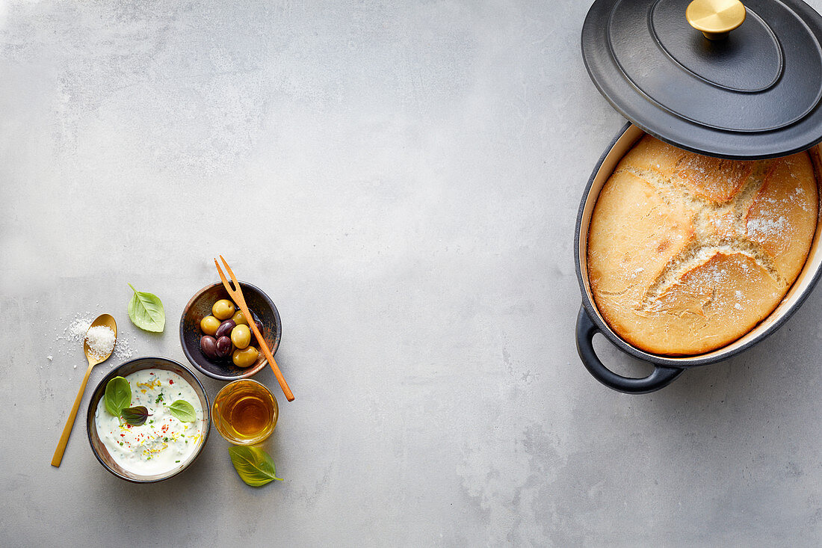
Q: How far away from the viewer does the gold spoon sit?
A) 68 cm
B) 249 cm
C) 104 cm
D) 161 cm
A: A
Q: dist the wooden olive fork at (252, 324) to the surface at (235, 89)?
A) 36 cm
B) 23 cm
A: B
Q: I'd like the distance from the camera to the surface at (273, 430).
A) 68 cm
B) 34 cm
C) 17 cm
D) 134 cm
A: A
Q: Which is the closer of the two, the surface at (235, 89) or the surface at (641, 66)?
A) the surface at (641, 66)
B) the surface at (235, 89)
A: A
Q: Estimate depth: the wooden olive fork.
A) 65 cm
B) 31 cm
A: A
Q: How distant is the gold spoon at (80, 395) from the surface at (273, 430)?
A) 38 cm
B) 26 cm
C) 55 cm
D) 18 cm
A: D
